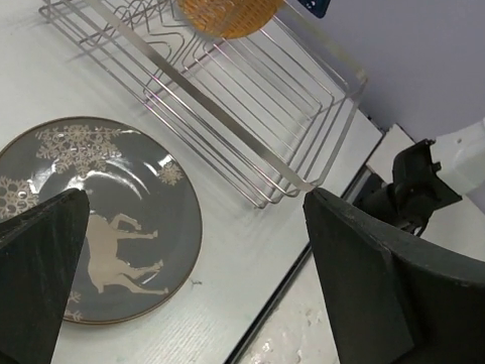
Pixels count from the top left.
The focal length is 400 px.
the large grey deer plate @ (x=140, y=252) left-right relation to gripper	Left
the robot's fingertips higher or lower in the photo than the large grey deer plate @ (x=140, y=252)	Higher
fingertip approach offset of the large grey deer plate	8 cm
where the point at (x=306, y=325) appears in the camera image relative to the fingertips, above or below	Below
